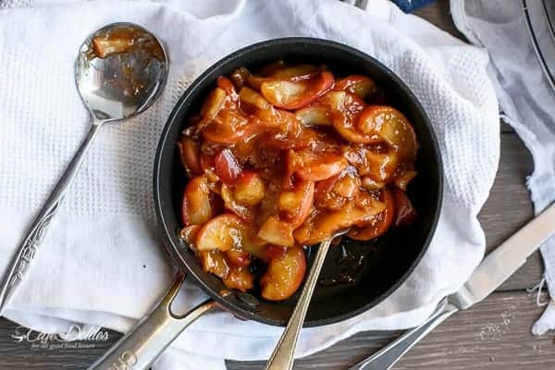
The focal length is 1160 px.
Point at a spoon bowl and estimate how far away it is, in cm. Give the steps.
Location: (120, 71)
Edge pixels: (95, 118), (142, 28)
Apparent span = sqrt((142 - 95)^2 + (118 - 28)^2) = 102 px
True span: about 7.3 cm
Depth = focal length * true span / apparent span = 1160 * 7.3 / 102 = 83.0 cm
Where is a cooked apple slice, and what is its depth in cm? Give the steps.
Location: (338, 219)
Edge pixels: (295, 238), (382, 202)
Apparent span = sqrt((382 - 295)^2 + (238 - 202)^2) = 94 px
True span: about 6.4 cm
Depth = focal length * true span / apparent span = 1160 * 6.4 / 94 = 79.0 cm
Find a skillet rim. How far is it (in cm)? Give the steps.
Location: (169, 145)
Edge pixels: (172, 256), (416, 98)
Apparent span = sqrt((416 - 172)^2 + (256 - 98)^2) = 291 px
True span: about 19.6 cm
Depth = focal length * true span / apparent span = 1160 * 19.6 / 291 = 78.1 cm
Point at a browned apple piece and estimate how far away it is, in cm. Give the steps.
Location: (224, 233)
Edge pixels: (196, 240), (252, 228)
Apparent span = sqrt((252 - 196)^2 + (240 - 228)^2) = 57 px
True span: about 3.8 cm
Depth = focal length * true span / apparent span = 1160 * 3.8 / 57 = 77.3 cm
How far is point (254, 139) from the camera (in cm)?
79.1
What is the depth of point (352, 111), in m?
0.793
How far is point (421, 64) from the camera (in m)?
0.828
